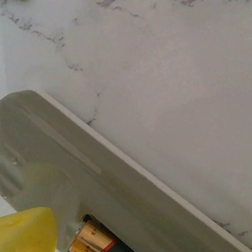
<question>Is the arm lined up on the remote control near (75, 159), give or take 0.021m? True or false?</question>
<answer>false</answer>
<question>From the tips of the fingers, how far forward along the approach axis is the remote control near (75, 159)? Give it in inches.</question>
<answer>0.6</answer>
